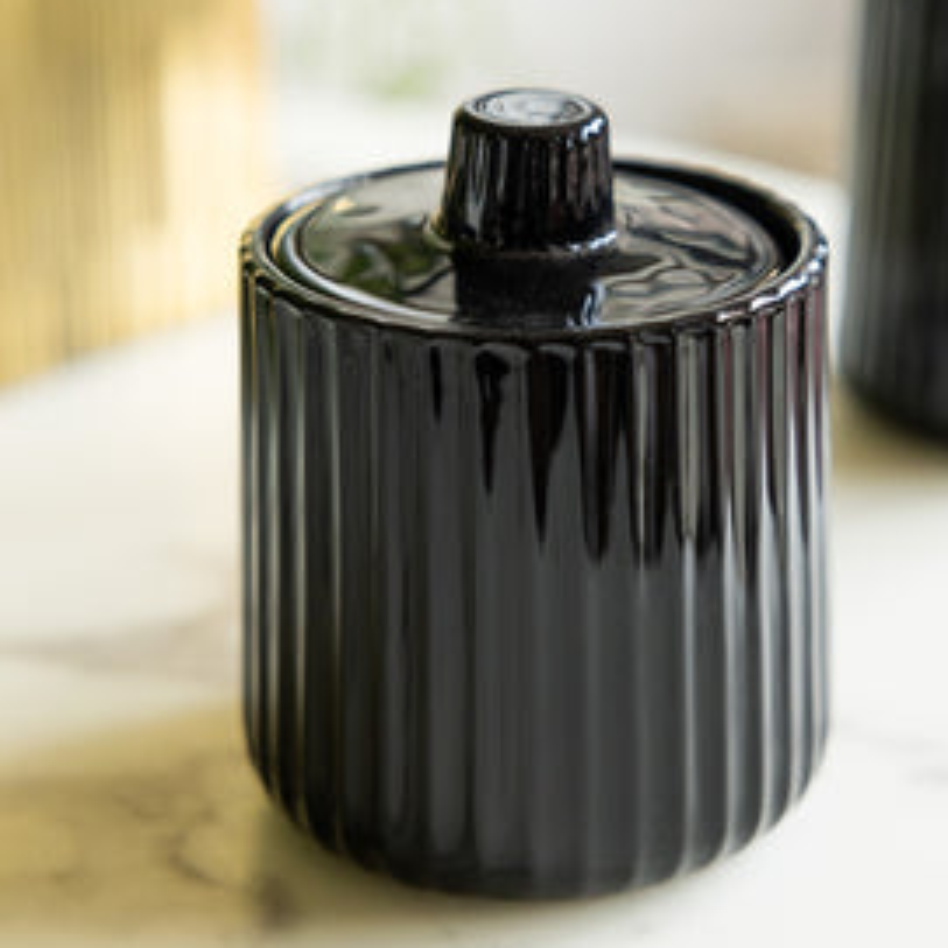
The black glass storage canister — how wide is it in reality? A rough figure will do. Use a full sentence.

Width-wise, the black glass storage canister comes in at 8 centimetres.

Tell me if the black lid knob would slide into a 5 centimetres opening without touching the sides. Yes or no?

Yes

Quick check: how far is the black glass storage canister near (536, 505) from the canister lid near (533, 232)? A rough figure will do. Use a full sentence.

Measured point to point, the black glass storage canister near (536, 505) and the canister lid near (533, 232) are 4 centimetres apart.

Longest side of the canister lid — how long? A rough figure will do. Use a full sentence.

Along its longest axis, the canister lid measures 8 centimetres.

